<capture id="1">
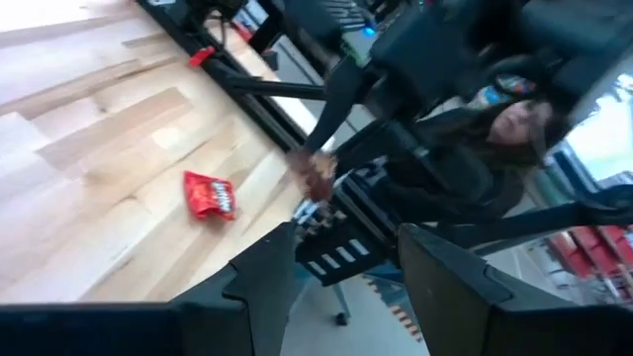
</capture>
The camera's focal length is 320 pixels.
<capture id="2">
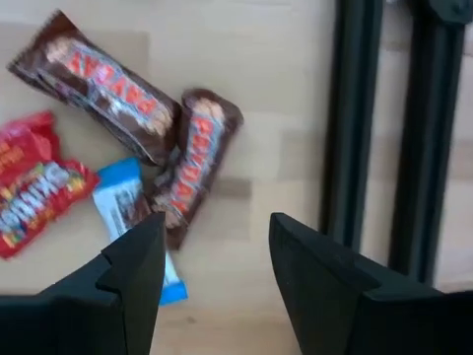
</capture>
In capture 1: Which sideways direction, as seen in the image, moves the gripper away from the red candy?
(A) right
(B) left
A
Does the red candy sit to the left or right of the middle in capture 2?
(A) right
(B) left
B
